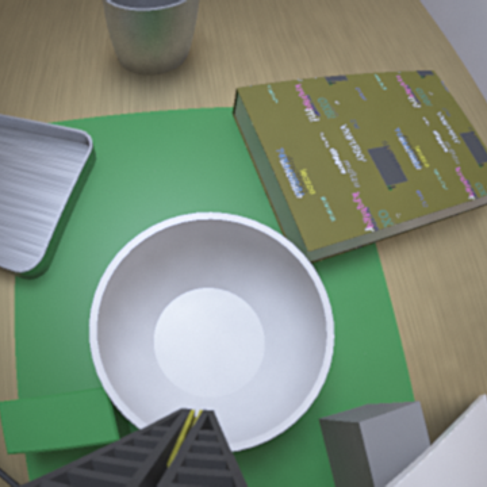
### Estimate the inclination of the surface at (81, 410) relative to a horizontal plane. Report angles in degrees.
around 0 degrees

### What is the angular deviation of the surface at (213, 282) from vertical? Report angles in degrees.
around 49 degrees

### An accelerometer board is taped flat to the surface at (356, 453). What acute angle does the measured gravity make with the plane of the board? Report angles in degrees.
around 0 degrees

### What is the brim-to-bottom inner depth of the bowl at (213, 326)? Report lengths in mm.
around 59 mm

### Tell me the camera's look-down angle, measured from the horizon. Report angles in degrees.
around 66 degrees

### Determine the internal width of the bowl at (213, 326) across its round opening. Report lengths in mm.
around 131 mm

